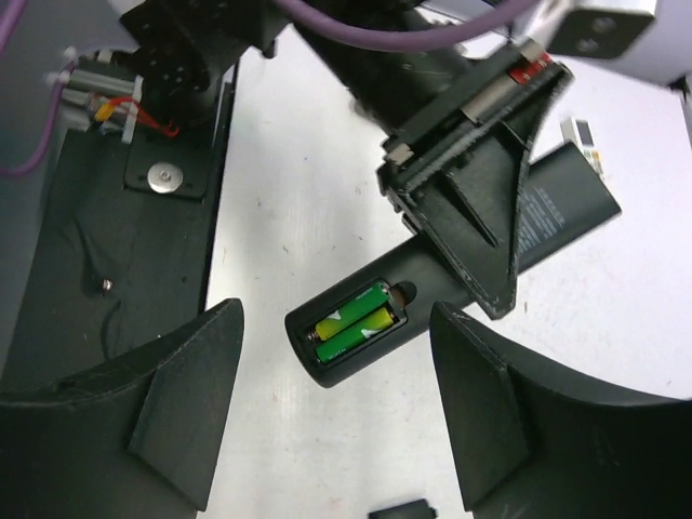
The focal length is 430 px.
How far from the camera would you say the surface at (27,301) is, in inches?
I'd say 13.0 inches.
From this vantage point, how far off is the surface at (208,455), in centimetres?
The depth is 11.2 centimetres.
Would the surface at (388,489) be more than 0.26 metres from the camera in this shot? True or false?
true
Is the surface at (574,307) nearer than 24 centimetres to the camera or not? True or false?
false
